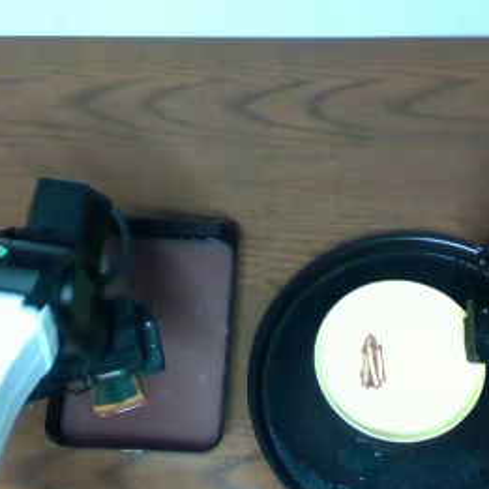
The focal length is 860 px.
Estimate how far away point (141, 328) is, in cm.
74.7
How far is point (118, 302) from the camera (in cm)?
73.4
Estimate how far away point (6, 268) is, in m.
0.548
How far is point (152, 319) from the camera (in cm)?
75.5
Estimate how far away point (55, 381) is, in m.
0.721
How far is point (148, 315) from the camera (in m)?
0.756
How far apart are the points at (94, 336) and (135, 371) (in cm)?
6.2
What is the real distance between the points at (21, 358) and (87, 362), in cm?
17.6
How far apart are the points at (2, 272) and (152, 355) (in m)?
0.215
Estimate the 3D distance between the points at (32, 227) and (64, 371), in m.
0.147
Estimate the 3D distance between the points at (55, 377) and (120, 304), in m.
0.083
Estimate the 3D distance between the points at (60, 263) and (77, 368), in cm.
16.4
